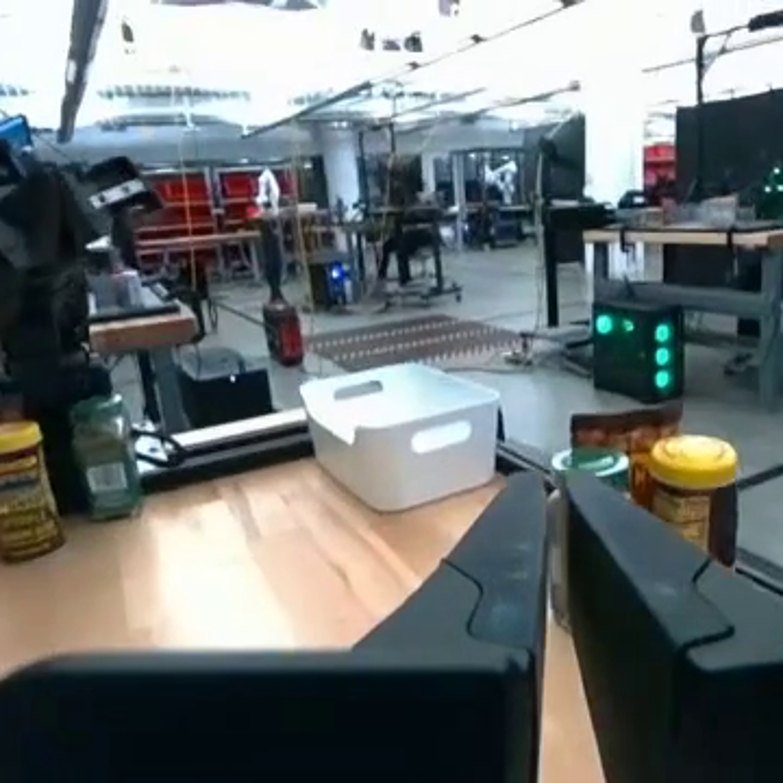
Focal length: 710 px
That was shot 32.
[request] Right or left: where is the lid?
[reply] Right.
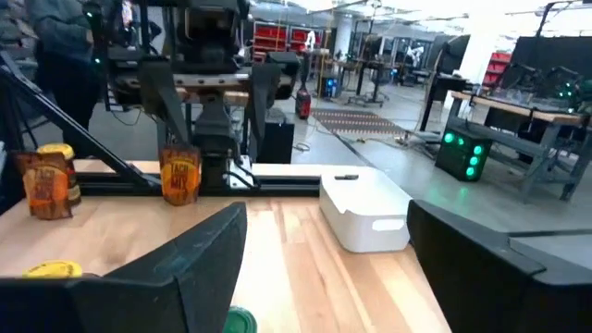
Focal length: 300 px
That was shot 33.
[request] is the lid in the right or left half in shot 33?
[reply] Left.
